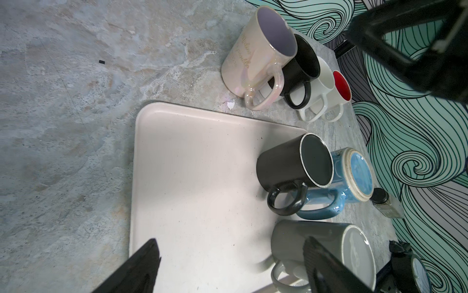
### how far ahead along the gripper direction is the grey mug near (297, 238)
Roughly 10.5 cm.

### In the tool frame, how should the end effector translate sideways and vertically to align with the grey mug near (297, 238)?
It's 10.3 cm to the right and 14.0 cm down.

